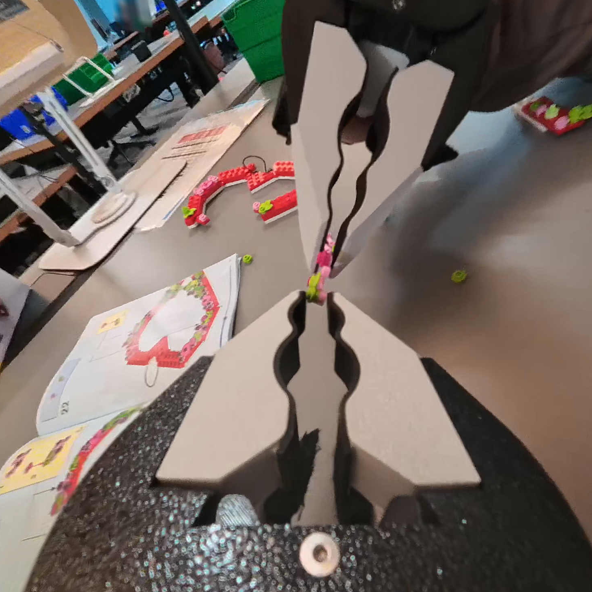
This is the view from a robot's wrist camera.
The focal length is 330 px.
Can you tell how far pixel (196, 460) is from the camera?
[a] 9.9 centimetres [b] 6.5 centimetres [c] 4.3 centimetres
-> [b]
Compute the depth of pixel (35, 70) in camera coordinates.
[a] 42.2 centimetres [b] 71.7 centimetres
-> [a]
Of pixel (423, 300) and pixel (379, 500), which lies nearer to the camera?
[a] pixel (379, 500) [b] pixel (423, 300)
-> [a]
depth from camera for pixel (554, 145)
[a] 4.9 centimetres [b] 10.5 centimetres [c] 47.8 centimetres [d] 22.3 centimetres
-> [d]
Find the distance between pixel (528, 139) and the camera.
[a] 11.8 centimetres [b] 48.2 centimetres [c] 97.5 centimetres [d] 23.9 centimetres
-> [d]
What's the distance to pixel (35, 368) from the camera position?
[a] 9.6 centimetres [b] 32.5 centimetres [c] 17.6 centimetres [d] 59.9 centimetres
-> [b]
